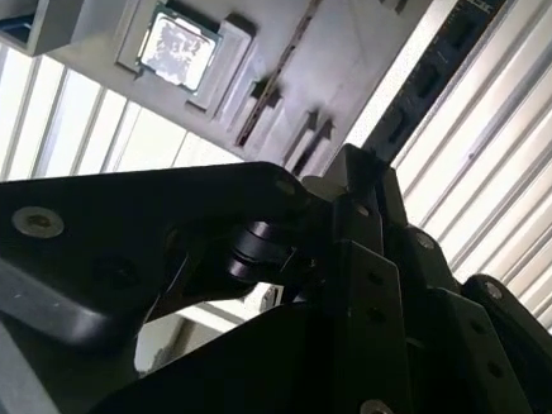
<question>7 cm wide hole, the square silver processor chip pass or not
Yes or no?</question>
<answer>yes</answer>
